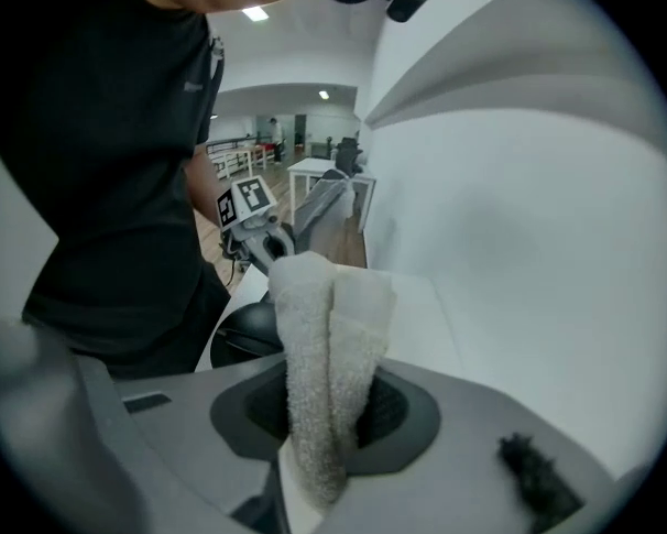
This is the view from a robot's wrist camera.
Prompt: Find out if the spot at pixel (363,174) is farther than 40 inches from the camera
Response: yes

Prompt: If you measured from the camera, would the cloth at (328,340) or the spot at pixel (242,143) be closer? Tell me briefly.
Response: The closer one is the cloth at (328,340).

Prompt: Checking: how far is the spot at pixel (347,417) from my camera right now? Tell me briefly.
Response: About 2.8 inches from the camera.

Prompt: Which of these two is further from the camera: the spot at pixel (303,335), the spot at pixel (406,160)? Tell me briefly.
Response: The spot at pixel (406,160) lies farther out.

